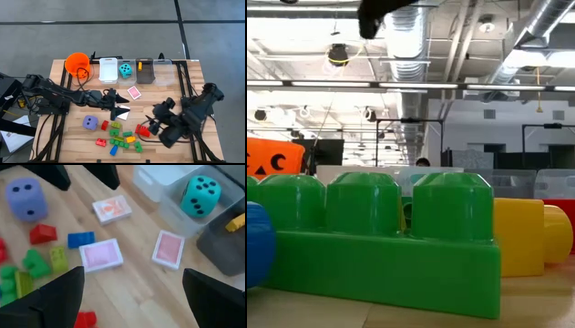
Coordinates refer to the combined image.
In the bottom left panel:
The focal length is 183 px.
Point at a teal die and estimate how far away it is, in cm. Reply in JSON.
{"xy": [201, 189], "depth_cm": 46.1}
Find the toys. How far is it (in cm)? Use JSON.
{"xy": [59, 259], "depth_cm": 41.4}
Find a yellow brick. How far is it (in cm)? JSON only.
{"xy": [239, 221], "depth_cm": 48.4}
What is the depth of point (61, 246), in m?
0.432
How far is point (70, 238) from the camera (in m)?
0.441
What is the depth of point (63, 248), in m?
0.429
